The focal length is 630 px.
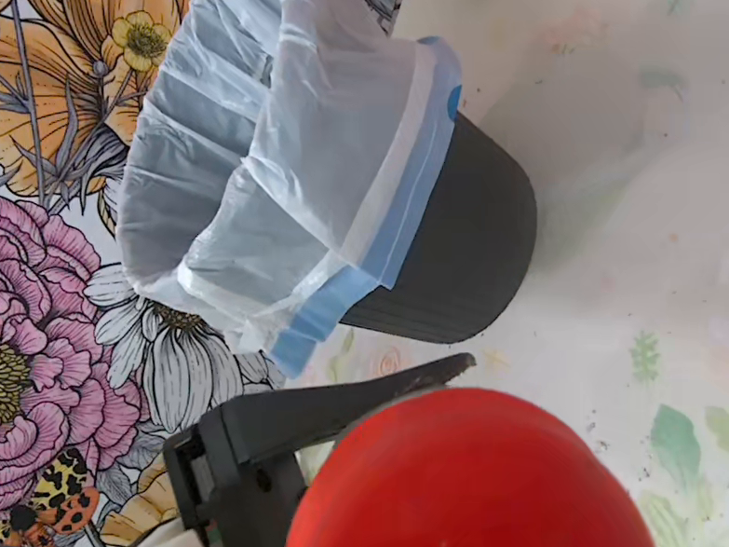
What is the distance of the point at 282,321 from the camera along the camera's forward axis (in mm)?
404

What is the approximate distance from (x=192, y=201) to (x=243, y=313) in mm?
178

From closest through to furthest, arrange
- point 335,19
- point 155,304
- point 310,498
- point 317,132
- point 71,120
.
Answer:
point 310,498, point 317,132, point 335,19, point 71,120, point 155,304

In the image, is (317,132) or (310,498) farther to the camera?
(317,132)

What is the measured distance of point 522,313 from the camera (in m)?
0.520

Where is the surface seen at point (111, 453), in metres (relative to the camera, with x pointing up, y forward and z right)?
(-0.190, 0.746, -0.281)

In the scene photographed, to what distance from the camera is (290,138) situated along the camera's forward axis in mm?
342

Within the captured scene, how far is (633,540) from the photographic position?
3.91 inches

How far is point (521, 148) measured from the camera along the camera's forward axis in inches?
22.37

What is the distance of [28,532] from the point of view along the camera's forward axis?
0.712 m

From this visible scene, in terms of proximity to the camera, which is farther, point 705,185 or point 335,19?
point 705,185

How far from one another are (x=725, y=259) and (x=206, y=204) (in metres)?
0.405

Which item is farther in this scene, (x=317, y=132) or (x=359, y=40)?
(x=359, y=40)

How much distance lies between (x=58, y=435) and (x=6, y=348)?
0.104m

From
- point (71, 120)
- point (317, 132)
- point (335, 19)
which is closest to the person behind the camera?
point (317, 132)

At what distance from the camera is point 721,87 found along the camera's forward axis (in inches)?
16.92

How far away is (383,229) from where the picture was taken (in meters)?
0.368

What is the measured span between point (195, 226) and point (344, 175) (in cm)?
21.4

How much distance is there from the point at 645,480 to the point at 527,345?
13.9cm

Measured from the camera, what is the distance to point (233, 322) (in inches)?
16.63

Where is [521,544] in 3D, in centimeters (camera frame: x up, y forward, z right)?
(-4.1, 10.0, 2.6)

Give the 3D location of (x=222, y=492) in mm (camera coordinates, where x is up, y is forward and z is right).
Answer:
(-63, 200, -42)

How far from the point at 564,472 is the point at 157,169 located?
48.6 cm
